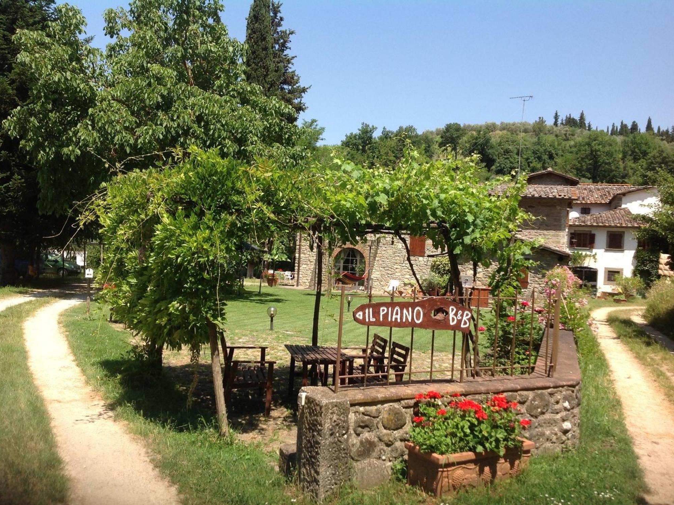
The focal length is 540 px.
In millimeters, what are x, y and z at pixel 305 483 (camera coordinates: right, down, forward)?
(-263, 1952, 4574)

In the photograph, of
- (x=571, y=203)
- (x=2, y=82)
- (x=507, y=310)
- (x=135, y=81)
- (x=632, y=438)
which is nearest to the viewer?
(x=632, y=438)

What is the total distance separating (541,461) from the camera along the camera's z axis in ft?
17.5

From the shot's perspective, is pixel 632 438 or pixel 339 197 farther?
pixel 632 438

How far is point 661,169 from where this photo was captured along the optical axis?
18.3 m

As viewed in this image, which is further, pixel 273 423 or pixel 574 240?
pixel 574 240

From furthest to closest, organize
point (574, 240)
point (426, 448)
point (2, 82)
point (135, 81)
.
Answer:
point (574, 240), point (2, 82), point (135, 81), point (426, 448)

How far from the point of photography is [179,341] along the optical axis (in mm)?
6004

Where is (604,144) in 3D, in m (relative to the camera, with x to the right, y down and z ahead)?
(39.33, -15.91, 79.67)

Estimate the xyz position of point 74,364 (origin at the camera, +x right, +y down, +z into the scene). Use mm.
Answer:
(-4623, 1978, 9548)

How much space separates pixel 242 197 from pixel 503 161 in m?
72.6

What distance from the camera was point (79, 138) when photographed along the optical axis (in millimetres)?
14862

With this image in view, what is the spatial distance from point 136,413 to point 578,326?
901cm

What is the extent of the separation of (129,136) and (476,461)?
11.6 m

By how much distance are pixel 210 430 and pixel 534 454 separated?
3.49 metres

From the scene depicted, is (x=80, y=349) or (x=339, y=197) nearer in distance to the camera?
(x=339, y=197)

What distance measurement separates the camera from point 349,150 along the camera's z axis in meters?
63.0

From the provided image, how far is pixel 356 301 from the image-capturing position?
22.6 metres

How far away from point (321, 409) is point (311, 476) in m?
0.57

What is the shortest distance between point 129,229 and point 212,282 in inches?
43.2

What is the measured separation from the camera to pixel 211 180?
18.2 ft

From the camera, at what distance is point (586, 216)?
3965 cm

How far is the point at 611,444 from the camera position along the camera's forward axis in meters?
6.13
